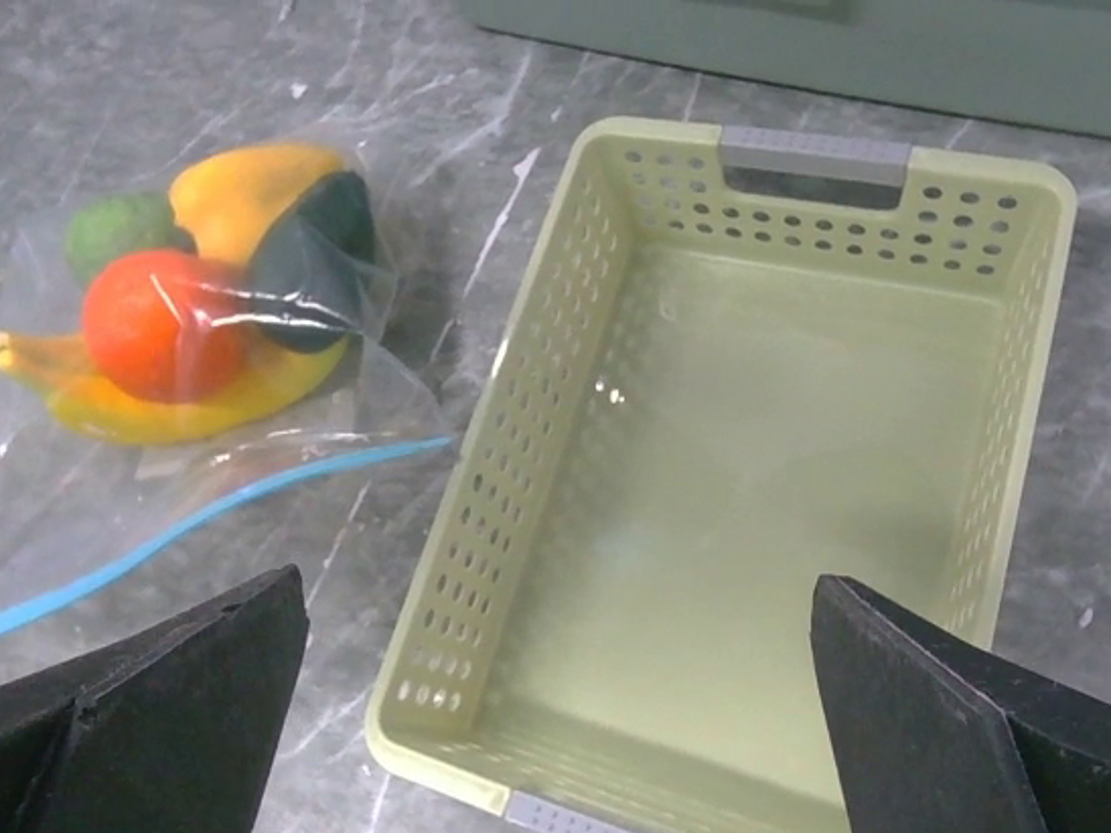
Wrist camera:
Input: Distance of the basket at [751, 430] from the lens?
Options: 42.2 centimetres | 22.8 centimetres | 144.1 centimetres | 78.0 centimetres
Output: 42.2 centimetres
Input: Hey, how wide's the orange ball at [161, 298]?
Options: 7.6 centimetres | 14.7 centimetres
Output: 7.6 centimetres
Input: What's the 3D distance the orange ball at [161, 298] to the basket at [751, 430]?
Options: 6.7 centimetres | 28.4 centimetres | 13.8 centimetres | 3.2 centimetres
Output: 28.4 centimetres
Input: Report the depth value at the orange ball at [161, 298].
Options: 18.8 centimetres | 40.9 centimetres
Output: 40.9 centimetres
